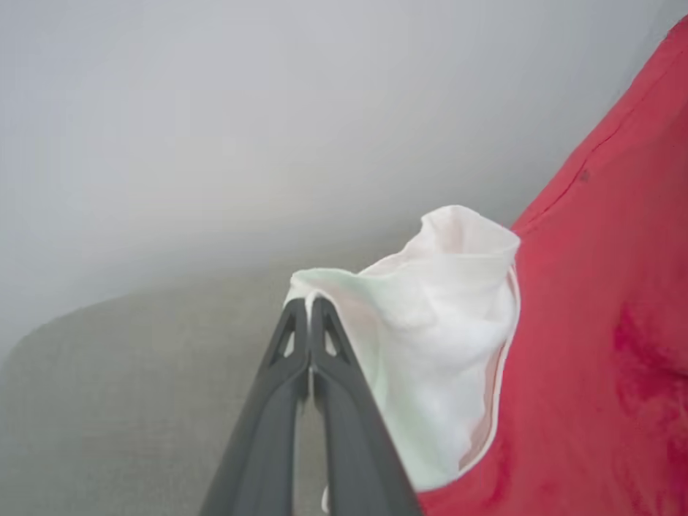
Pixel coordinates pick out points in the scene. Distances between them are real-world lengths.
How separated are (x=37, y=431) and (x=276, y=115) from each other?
1.412 ft

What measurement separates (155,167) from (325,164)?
0.235 meters

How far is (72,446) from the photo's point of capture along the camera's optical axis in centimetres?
28.6

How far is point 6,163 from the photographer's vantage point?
39.4 centimetres

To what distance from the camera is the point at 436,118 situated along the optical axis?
551 millimetres

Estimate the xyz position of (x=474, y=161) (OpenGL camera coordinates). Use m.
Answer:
(0.220, 0.163, -0.635)

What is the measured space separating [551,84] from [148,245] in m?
0.666

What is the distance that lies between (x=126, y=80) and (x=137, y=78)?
0.012m

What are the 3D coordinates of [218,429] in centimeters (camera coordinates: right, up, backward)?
(-11.1, -15.3, -30.3)

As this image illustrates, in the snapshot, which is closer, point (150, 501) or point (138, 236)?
point (150, 501)

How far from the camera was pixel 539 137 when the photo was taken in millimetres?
646

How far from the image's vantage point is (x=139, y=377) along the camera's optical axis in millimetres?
337

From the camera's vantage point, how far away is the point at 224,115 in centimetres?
44.3

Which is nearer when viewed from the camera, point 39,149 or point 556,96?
point 39,149

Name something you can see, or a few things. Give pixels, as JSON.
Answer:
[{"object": "white sleeve", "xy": [433, 348]}]

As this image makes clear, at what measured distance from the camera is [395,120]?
20.88 inches

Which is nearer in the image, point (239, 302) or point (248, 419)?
point (248, 419)

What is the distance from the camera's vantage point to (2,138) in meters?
0.375
